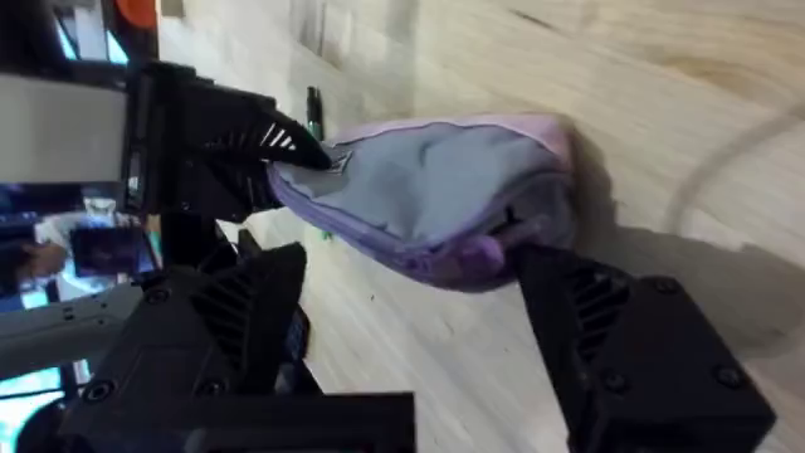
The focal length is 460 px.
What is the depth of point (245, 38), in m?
0.536
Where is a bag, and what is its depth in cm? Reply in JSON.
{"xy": [443, 190], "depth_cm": 21.6}
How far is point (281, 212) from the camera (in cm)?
54.8
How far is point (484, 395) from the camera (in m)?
0.322
